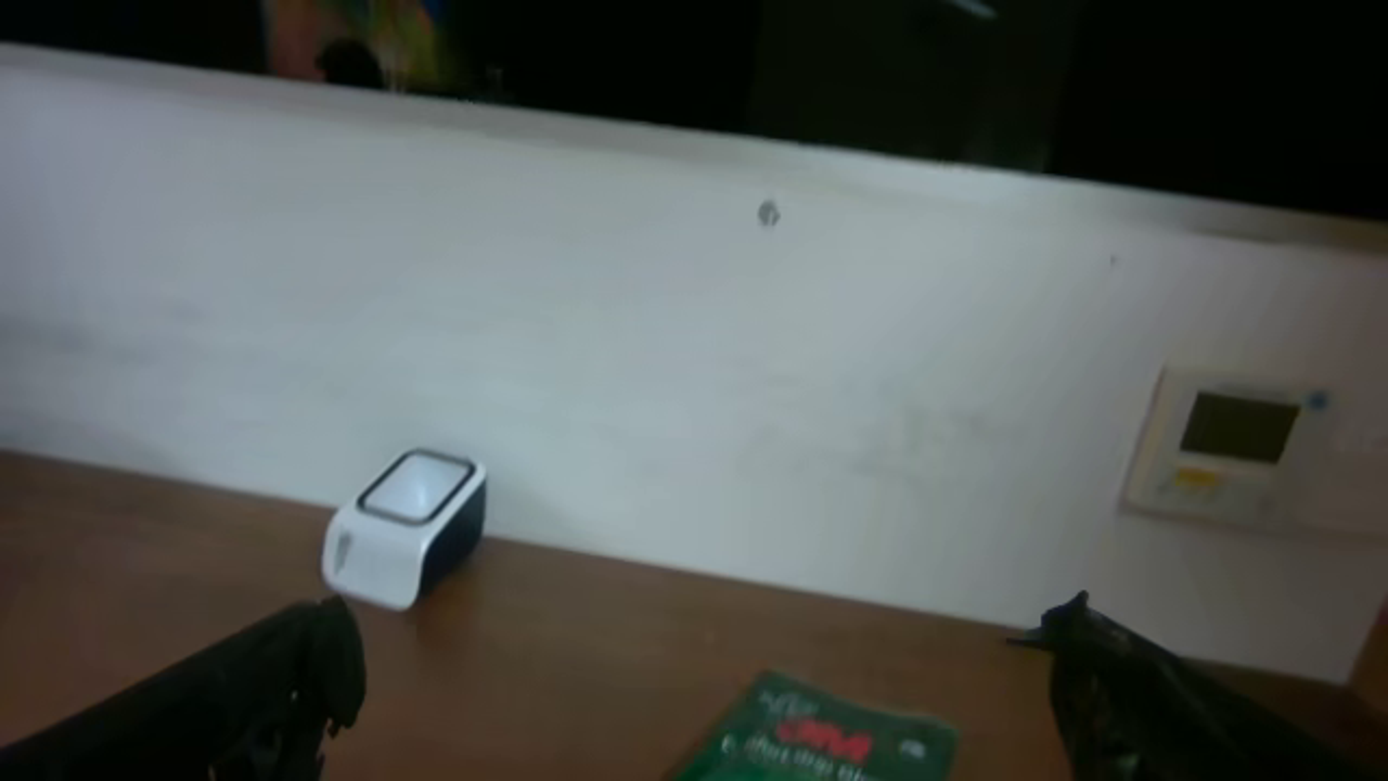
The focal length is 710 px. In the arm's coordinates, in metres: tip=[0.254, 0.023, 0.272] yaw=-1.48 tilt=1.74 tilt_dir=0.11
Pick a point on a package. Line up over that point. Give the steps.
Package: at (792, 734)
Where the gripper would land: below the picture
Offset right in the picture ≈ 0.097 m
Offset up in the picture ≈ 0.292 m
Picture right, in the arm's axes = (cos(yaw), sin(yaw)) = (cos(-1.48), sin(-1.48)) = (0.091, -0.996)
Picture up, in the arm's axes = (-sin(yaw), cos(yaw)) = (0.996, 0.091)
Move = offset right · picture right + offset up · picture up = 0.097 · (0.091, -0.996) + 0.292 · (0.996, 0.091) = (0.300, -0.070) m
Goal = tip + move = (0.254, 0.023) + (0.300, -0.070) = (0.554, -0.047) m
Distance to move = √(0.300² + (-0.070)²) = 0.308 m
Lined up already (within 0.02 m)? 0.308 ≥ 0.02, so no
